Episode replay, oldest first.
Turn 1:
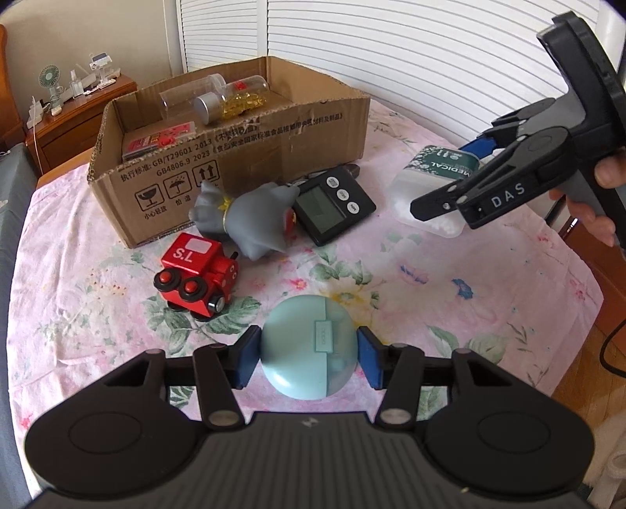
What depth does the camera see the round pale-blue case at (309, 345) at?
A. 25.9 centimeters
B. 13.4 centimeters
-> B
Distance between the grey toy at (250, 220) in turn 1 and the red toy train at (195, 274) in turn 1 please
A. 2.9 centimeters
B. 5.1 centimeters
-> B
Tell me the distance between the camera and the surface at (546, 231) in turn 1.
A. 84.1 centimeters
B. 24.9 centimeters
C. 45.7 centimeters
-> B
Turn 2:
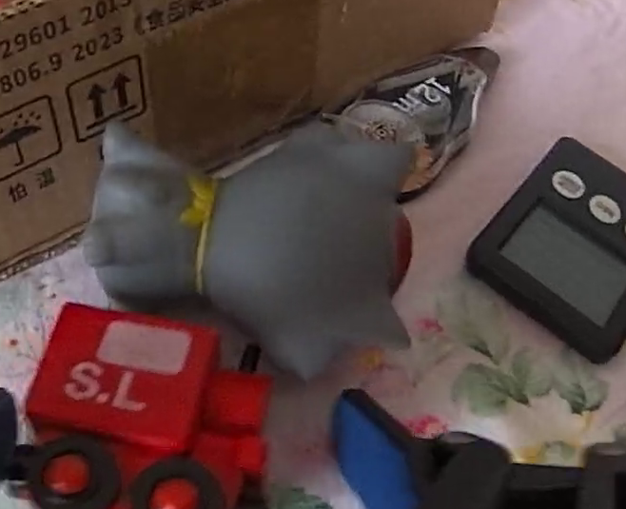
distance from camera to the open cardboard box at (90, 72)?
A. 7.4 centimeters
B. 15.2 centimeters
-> B
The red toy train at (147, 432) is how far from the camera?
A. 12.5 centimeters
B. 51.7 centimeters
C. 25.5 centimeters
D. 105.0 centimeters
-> A
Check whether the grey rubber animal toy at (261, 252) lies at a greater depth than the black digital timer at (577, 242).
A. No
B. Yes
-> A
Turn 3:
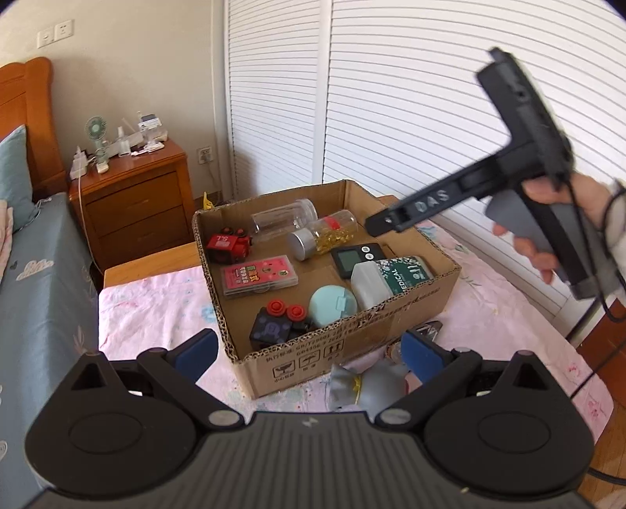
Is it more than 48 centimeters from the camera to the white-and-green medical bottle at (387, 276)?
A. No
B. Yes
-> A
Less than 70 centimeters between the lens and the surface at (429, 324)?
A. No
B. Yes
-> B
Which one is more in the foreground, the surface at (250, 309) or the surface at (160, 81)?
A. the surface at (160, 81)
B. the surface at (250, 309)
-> B
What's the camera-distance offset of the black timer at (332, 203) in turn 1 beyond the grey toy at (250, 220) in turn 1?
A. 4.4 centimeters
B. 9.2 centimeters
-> A
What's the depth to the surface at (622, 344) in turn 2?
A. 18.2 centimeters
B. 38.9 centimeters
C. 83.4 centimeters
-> A
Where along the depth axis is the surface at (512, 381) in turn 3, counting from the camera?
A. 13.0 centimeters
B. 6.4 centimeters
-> B
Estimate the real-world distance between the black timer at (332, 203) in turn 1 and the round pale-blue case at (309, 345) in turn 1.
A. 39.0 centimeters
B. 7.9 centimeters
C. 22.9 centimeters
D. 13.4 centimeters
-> D
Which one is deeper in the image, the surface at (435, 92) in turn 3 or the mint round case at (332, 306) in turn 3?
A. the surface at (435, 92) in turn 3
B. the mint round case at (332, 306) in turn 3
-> A
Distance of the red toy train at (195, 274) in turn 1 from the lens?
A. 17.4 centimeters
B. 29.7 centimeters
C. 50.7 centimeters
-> A
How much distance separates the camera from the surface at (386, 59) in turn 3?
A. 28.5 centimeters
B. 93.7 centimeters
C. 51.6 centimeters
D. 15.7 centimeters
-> C
